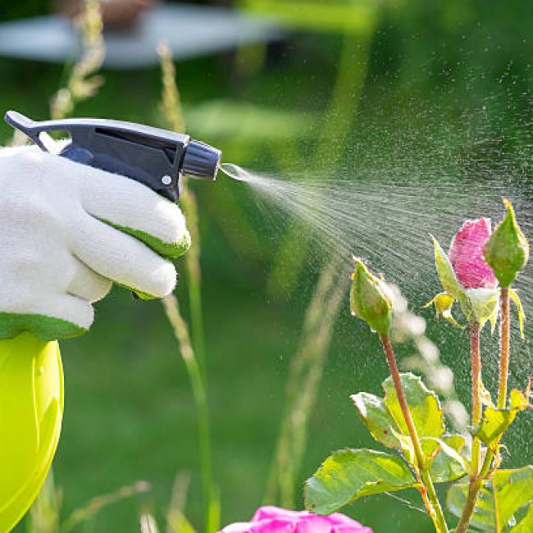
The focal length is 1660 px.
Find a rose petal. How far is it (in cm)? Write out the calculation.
Location: (471, 255)
Edge pixels: (470, 220), (473, 288)
Size in the image = sqrt((473 - 470)^2 + (288 - 220)^2) = 68 px
Real size ≈ 3.4 cm
Depth = focal length * real size / size in the image = 1660 * 3.4 / 68 = 83.0 cm
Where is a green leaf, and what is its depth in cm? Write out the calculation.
Location: (355, 479)
Edge pixels: (304, 492), (406, 465)
Size in the image = sqrt((406 - 304)^2 + (492 - 465)^2) = 106 px
Real size ≈ 5.4 cm
Depth = focal length * real size / size in the image = 1660 * 5.4 / 106 = 84.6 cm
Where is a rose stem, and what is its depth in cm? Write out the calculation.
Location: (416, 441)
Edge pixels: (383, 334), (442, 531)
Size in the image = sqrt((442 - 383)^2 + (531 - 334)^2) = 206 px
Real size ≈ 10.4 cm
Depth = focal length * real size / size in the image = 1660 * 10.4 / 206 = 83.8 cm
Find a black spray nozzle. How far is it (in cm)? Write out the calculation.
Location: (128, 150)
Edge pixels: (5, 119), (216, 171)
Size in the image = sqrt((216 - 5)^2 + (171 - 119)^2) = 217 px
Real size ≈ 12.3 cm
Depth = focal length * real size / size in the image = 1660 * 12.3 / 217 = 94.1 cm
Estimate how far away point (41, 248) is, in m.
0.913
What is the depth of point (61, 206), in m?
0.914
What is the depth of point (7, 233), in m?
0.916
